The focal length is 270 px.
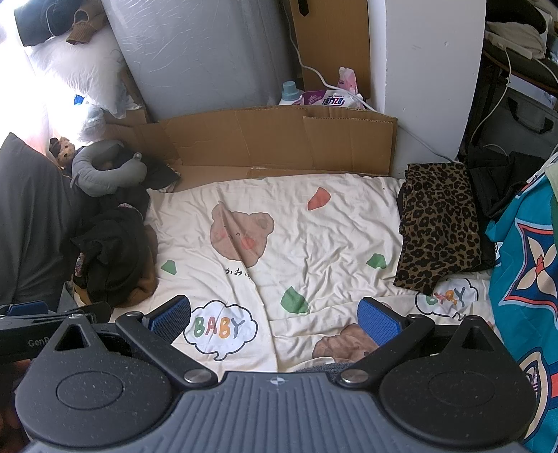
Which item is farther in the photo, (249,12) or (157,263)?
(157,263)

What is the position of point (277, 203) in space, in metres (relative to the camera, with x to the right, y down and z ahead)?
(-0.006, -0.067, 0.770)

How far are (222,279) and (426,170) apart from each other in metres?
0.61

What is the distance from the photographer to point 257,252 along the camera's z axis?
0.68m

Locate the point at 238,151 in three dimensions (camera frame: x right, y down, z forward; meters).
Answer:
(-0.137, -0.254, 0.875)

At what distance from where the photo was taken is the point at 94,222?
0.76m

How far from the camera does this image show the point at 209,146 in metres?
0.89

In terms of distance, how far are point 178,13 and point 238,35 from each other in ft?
0.62

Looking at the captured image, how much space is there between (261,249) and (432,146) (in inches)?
21.90

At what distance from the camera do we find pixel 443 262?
521 mm

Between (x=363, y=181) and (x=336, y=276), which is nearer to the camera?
(x=336, y=276)

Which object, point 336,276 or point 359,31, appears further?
point 359,31

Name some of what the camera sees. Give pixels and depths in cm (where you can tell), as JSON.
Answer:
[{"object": "small plush toy", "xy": [65, 147], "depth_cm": 74.1}, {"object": "detergent bottle", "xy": [291, 93], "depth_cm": 75.2}, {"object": "black garment", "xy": [497, 183], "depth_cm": 56.0}, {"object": "leopard-print garment", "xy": [439, 226], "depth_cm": 54.2}, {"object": "teal patterned cloth", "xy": [525, 265]}, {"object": "grey neck pillow", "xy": [102, 168]}]

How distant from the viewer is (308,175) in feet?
2.66

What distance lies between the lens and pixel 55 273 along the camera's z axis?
66.6cm

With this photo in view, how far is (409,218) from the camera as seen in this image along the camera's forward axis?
57.5 cm

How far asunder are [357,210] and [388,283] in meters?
0.22

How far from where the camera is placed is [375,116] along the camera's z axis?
0.61 m
